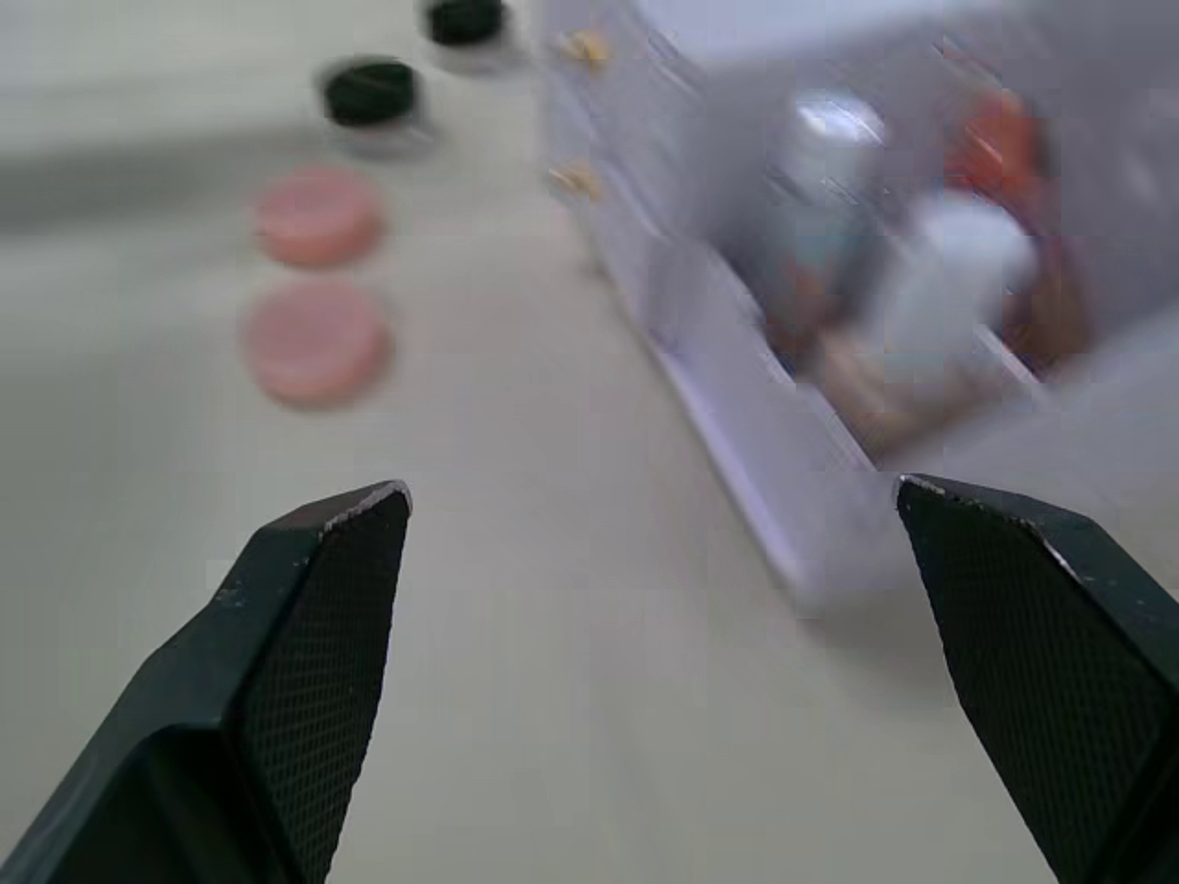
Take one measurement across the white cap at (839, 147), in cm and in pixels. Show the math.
Real size ≈ 2.5 cm
Endpoints: (787, 134), (875, 156)
Apparent size = √((875 − 787)² + (156 − 134)²) = 91 px
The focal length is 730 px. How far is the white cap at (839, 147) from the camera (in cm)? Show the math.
Depth = focal length × real size ÷ apparent size = 730 × 2.5 ÷ 91 = 20.1 cm
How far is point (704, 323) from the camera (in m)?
0.250
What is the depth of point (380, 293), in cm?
31.8
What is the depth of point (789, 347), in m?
0.234
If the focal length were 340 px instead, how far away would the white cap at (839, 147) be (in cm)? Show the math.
Depth = focal length × real size ÷ apparent size = 340 × 2.5 ÷ 91 = 9.3 cm
